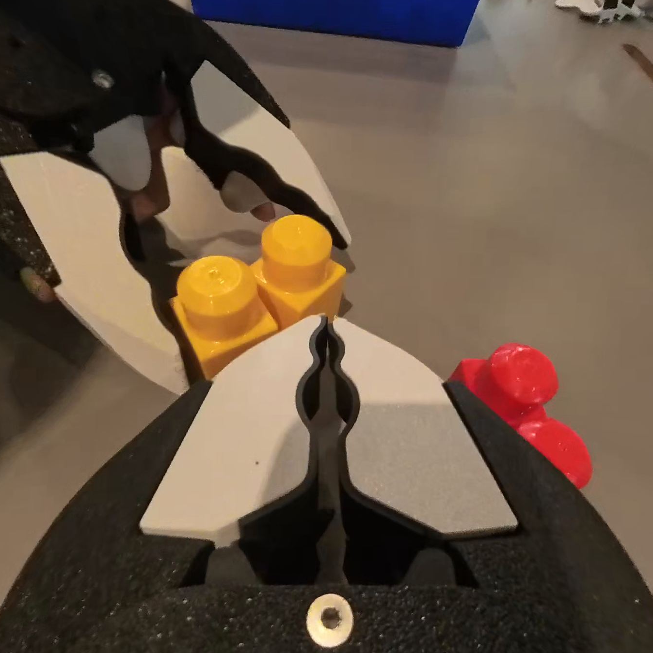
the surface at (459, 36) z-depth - 0.407 m
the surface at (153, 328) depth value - 0.135 m
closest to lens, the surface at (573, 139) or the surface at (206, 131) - the surface at (206, 131)
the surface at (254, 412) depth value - 0.085 m
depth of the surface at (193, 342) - 0.139 m
